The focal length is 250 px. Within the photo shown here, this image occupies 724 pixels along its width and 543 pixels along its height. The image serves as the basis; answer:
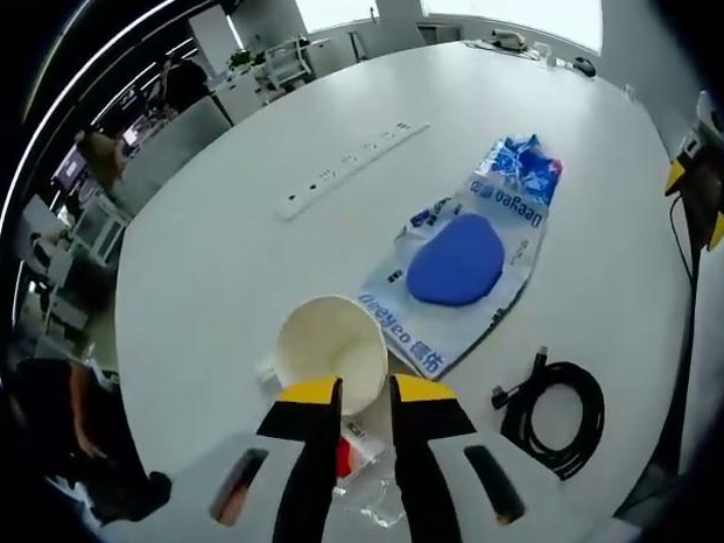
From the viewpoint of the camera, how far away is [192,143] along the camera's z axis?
2.103 feet

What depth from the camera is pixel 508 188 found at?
0.729 feet

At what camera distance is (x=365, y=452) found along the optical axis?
5.00 inches

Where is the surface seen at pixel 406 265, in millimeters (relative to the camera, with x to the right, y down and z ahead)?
(42, -6, 230)

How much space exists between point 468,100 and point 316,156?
0.354 metres

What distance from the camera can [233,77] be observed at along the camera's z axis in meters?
1.935

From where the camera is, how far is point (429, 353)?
18.4cm

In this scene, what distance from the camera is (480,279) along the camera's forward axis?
0.204 meters

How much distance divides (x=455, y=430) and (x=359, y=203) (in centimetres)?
27.6

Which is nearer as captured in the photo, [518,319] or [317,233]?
[518,319]

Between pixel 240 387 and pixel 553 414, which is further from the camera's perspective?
pixel 240 387

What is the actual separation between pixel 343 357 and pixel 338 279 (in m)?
0.109

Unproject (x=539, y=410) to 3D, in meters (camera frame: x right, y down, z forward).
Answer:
(0.150, 0.119, 0.143)

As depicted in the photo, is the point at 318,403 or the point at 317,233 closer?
the point at 318,403

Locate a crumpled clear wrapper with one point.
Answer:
(365, 475)

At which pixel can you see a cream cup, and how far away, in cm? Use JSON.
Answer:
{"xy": [331, 355], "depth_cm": 15.6}

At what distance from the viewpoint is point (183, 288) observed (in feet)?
1.012

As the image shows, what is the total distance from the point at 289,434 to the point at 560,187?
1.281ft

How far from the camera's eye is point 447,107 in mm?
394
